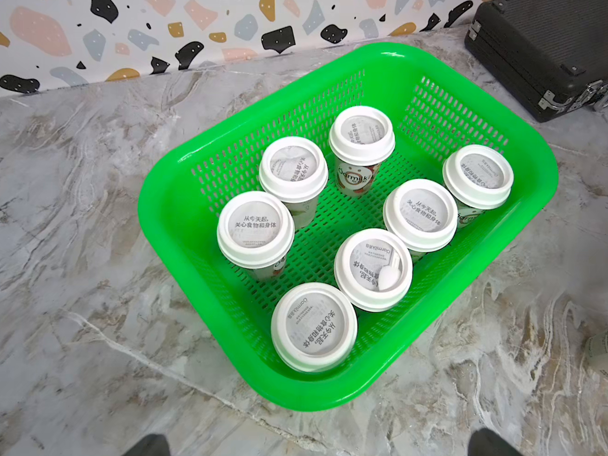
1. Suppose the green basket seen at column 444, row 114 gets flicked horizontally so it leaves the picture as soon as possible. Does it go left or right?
right
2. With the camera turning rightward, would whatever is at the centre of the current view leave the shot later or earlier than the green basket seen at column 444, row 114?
earlier
